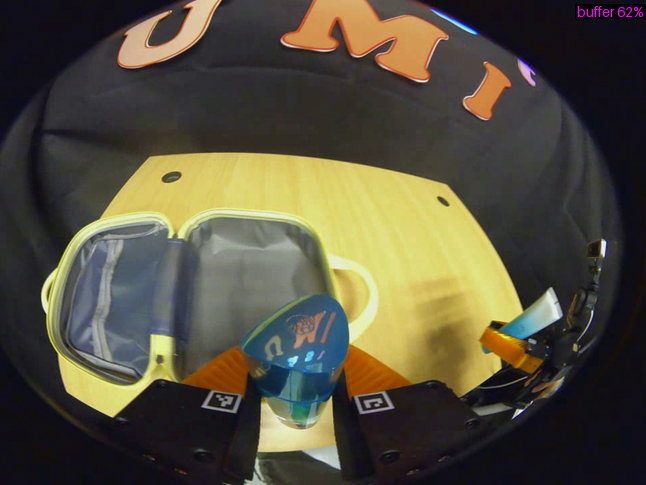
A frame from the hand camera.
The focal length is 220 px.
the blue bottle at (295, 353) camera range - 7.9 centimeters.
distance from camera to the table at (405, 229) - 50.3 centimeters.
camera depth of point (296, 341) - 8.4 centimeters.
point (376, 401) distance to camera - 6.2 centimeters.
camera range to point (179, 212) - 37.3 centimeters.
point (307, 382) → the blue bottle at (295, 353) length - 1.8 centimeters.
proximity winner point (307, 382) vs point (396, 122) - Point (307, 382).
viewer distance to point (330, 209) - 48.1 centimeters.
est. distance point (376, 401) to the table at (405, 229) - 48.8 centimeters.
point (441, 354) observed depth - 30.5 centimeters.
